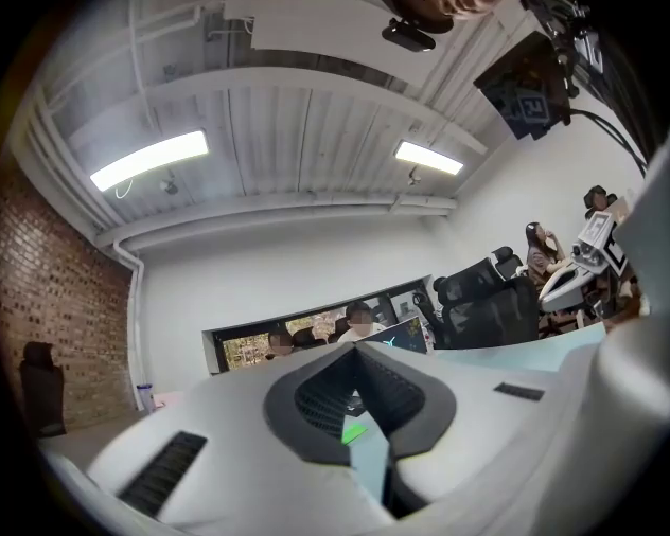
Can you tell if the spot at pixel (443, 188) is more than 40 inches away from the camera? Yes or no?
Yes
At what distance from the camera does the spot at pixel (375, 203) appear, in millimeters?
About 2116 millimeters
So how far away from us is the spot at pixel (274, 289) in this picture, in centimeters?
About 185.0 centimeters
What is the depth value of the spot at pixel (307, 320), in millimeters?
About 2014 millimeters
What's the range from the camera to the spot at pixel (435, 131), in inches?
About 60.7 inches
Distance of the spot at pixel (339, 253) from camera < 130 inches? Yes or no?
Yes
